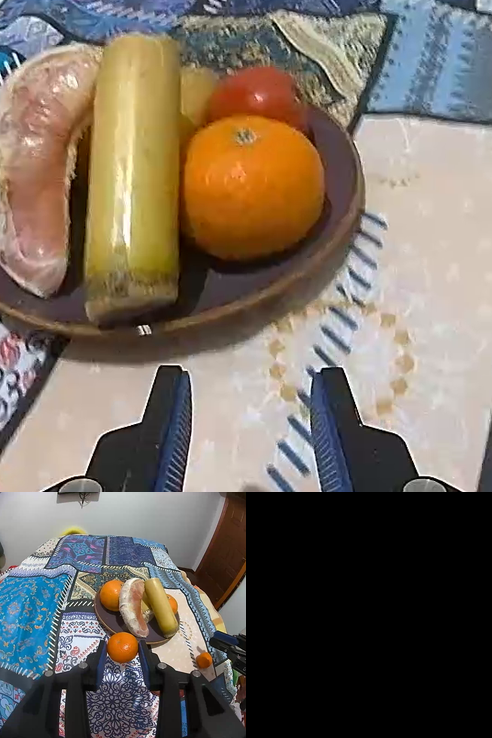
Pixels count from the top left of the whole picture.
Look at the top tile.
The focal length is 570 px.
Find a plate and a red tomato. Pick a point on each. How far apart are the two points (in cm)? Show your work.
Plate: pixel (335, 228), depth ≈ 22.5 cm
Red tomato: pixel (261, 93), depth ≈ 25.8 cm
Difference across the image ≈ 7.0 cm
Depth difference = 25.8 - 22.5 = 3.3 cm
Total distance = √(difference across the image² + depth difference²) = √(7.0² + 3.3²) = 7.7 cm
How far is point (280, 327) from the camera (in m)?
0.216
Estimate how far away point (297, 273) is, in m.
0.211
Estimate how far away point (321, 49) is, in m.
0.350
